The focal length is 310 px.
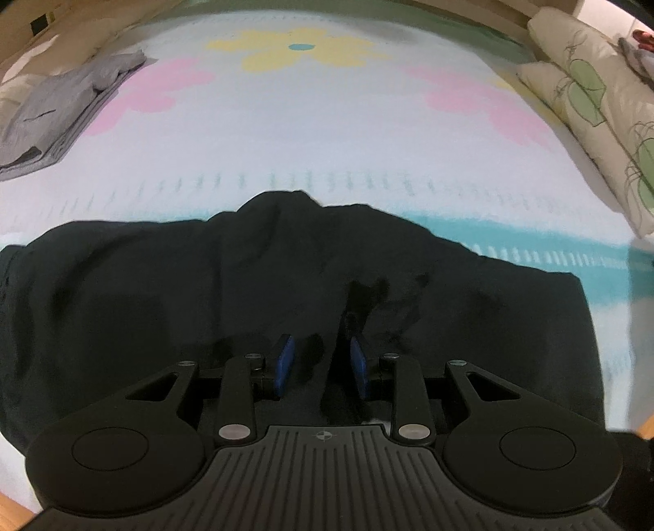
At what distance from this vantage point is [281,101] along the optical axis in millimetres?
355

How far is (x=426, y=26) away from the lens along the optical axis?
0.691 m

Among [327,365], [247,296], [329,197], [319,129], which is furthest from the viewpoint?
[319,129]

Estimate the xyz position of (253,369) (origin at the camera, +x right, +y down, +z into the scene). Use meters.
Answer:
(-0.027, 0.030, 0.098)

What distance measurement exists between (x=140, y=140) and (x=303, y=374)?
0.337m

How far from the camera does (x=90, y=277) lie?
0.585 ft

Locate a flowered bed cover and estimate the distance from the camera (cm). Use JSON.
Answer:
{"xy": [327, 135], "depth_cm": 32.7}

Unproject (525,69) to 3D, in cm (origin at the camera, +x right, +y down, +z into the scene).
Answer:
(54.9, -60.5, 58.5)

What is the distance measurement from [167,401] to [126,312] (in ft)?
0.489

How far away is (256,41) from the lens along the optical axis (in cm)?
46.2

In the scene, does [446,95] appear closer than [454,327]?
No

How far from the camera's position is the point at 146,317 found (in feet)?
0.599

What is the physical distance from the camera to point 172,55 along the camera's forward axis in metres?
0.413

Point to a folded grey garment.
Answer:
(57, 114)

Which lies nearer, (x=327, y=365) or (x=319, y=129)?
(x=327, y=365)

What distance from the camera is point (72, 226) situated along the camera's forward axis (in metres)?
0.183

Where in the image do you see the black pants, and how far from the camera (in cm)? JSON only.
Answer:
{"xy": [266, 269], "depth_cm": 21.6}

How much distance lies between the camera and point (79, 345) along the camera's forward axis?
0.161 m

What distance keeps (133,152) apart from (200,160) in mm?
97

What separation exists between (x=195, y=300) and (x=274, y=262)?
0.063 m
